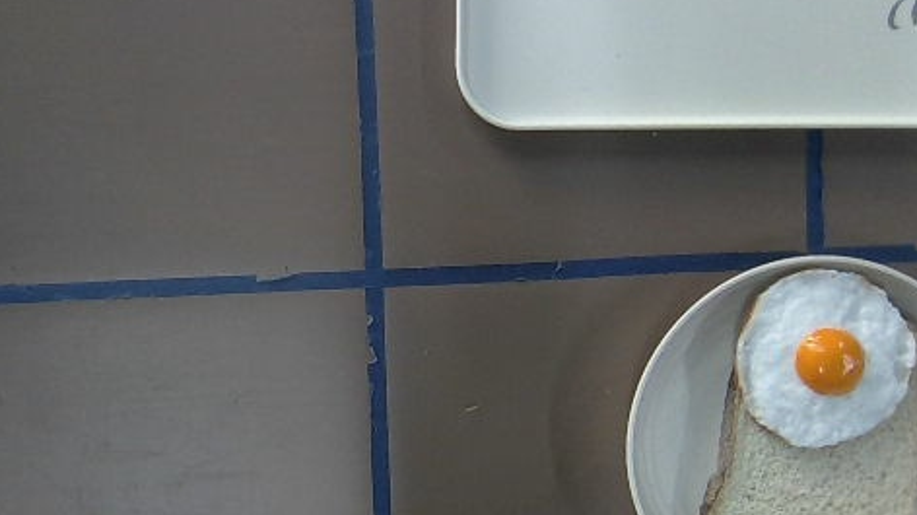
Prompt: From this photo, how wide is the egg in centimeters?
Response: roughly 8.8 cm

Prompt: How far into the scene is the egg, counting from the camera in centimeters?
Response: That's 45.8 cm.

